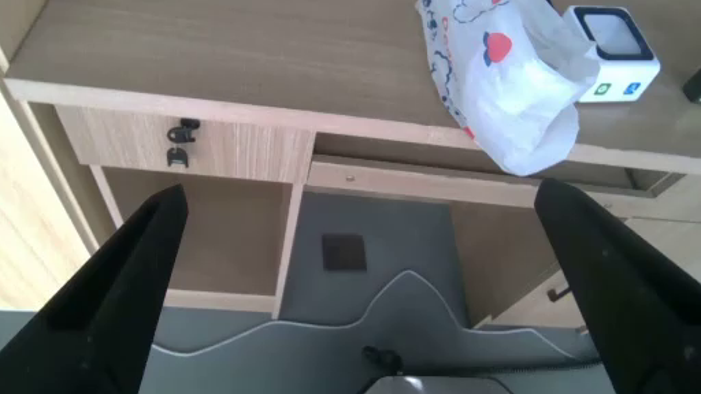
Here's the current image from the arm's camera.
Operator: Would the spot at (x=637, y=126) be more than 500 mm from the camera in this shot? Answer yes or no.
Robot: yes
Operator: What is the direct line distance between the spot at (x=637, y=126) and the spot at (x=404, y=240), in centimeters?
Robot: 72.7
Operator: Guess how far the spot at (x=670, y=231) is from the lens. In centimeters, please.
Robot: 76.6
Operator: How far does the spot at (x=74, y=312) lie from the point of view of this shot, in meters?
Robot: 0.083
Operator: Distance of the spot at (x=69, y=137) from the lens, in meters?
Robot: 0.505
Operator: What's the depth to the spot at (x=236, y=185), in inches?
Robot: 43.0
